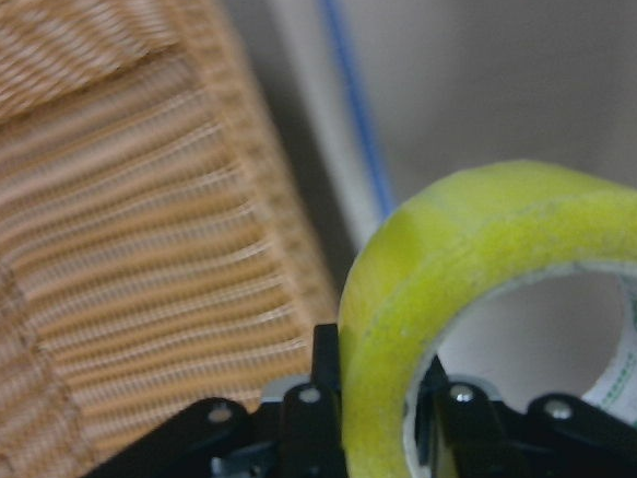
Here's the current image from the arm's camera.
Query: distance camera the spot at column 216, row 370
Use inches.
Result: 13 inches.
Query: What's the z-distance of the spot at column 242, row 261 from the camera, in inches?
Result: 12 inches.
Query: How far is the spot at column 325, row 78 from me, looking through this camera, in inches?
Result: 11 inches.
